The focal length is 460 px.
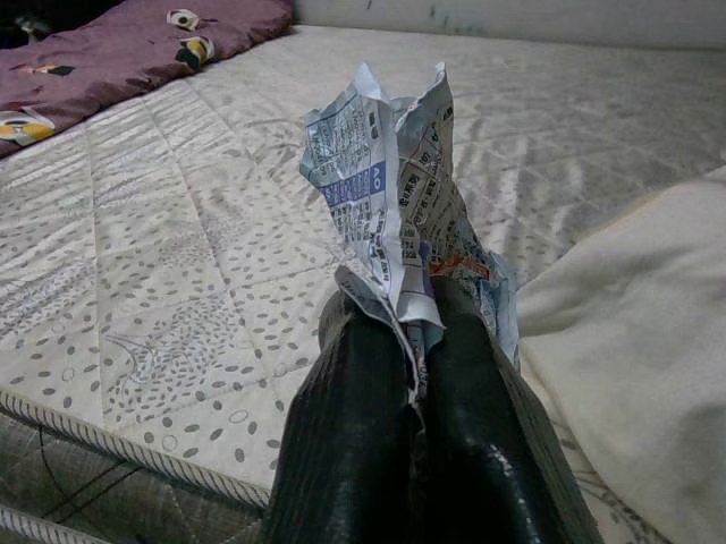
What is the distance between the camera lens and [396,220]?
0.083 m

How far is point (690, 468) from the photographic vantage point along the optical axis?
8.13 inches

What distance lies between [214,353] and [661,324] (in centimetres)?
26.8

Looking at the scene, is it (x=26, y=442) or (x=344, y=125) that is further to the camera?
(x=26, y=442)

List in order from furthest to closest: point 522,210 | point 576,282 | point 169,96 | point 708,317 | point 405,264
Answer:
point 169,96
point 522,210
point 576,282
point 708,317
point 405,264

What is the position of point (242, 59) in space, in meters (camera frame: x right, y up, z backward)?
(-0.268, 0.465, -1.027)

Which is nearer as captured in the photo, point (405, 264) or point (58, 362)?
point (405, 264)

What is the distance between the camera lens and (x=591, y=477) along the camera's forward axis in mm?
241

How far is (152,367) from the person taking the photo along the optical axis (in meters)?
0.307

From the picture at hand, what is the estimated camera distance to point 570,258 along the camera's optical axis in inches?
10.86

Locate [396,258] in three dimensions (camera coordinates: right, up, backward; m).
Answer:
(0.006, 0.001, -0.078)

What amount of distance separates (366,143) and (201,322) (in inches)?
11.31

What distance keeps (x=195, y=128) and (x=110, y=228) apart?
0.921 ft

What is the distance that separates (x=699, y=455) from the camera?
0.204 m

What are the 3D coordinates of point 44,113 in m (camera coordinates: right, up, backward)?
(-0.463, 0.225, -0.672)

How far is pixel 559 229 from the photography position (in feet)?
1.492

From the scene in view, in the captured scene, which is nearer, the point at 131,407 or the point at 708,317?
the point at 708,317

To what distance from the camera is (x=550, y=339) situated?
0.282 m

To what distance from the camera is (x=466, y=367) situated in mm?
62

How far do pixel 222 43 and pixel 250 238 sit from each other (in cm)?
80.3

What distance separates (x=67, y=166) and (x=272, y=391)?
18.64 inches

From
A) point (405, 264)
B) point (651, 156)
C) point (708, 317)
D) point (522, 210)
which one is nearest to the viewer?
point (405, 264)

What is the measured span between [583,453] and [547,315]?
0.261 ft
